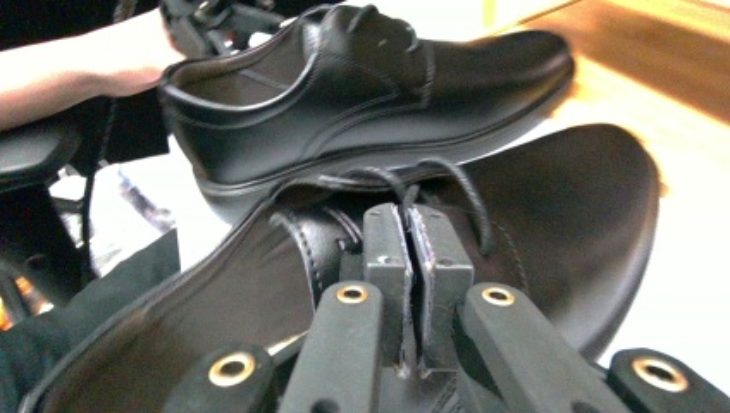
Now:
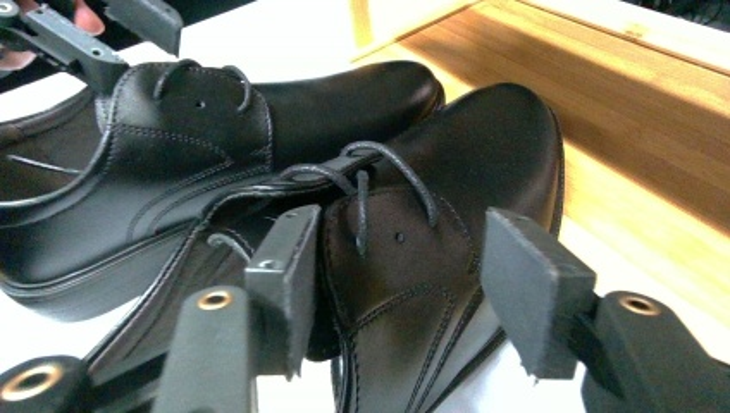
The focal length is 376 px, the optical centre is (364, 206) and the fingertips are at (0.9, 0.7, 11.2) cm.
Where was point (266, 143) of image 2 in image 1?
[424, 82]
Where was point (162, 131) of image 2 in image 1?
[350, 60]
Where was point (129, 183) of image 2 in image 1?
[319, 101]
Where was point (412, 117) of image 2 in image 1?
[543, 83]
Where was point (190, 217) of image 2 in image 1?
[350, 146]
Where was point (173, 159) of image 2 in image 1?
[354, 84]
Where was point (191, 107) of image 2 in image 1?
[374, 44]
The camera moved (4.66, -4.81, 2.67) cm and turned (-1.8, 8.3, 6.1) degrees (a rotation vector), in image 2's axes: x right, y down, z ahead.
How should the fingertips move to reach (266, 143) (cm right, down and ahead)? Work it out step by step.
In image 1: (424, 82)
Lens distortion: small
With the camera's turn undone = (424, 82) rotated by (1.8, -8.3, -6.1) degrees = (355, 67)
Parallax in x = 355 - 266 = 89 px
Pixels from centre = 355 - 364 = -9 px
Depth = (focal length * move right - pixels from centre * move ahead) / parallax = (376 * 4.66 - (-9) * 2.67) / 89 = (1752.16 - (-24.03)) / 89 = 1776.19 / 89 = 20.0 cm
Right of the camera = (x - centre x) * depth / focal length = (266 - 364) * 20.0 / 376 = -5.2 cm
Down from the camera = (y - centre y) * depth / focal length = (143 - 206) * 20.0 / 376 = -3.4 cm
Offset = (right, down, depth) - fingertips = (-5.2, -3.4, 20.0) - (0.9, 0.7, 11.2) = (-6.1, -4.1, 8.8) cm
Is that point where the fingertips would close? no
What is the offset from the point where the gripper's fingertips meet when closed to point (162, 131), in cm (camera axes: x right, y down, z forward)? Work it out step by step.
In image 1: (350, 60)
Lens distortion: small
With the camera's turn undone = (350, 60) rotated by (1.8, -8.3, -6.1) degrees = (278, 49)
Parallax in x = 278 - 162 = 116 px
Pixels from centre = 278 - 364 = -86 px
Depth = (focal length * move right - pixels from centre * move ahead) / parallax = (376 * 4.66 - (-86) * 2.67) / 116 = (1752.16 - (-229.62)) / 116 = 1981.78 / 116 = 17.1 cm
Right of the camera = (x - centre x) * depth / focal length = (162 - 364) * 17.1 / 376 = -9.2 cm
Down from the camera = (y - centre y) * depth / focal length = (131 - 206) * 17.1 / 376 = -3.4 cm
Offset = (right, down, depth) - fingertips = (-9.2, -3.4, 17.1) - (0.9, 0.7, 11.2) = (-10.1, -4.1, 5.9) cm
Is that point where the fingertips would close? no
